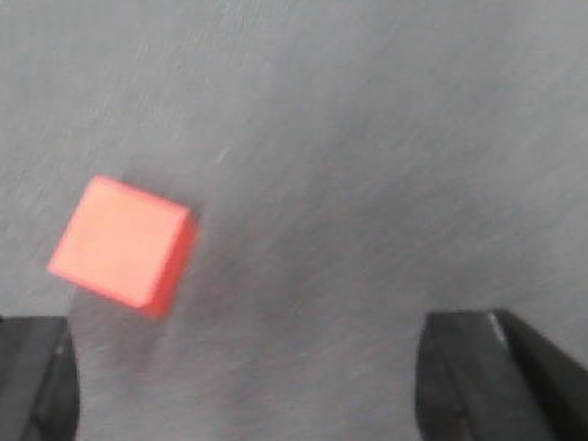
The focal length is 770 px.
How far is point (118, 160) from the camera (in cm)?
30.5
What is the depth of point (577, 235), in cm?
28.6
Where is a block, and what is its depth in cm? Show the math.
Position in the image: (129, 241)
Opposite edges: (104, 296), (147, 192)
Apparent size = √((147 - 104)² + (296 - 192)²) = 113 px
True size ≈ 3.7 cm
Depth = focal length · true size / apparent size = 770 · 3.7 / 113 = 25.2 cm
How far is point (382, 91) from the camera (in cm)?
31.0
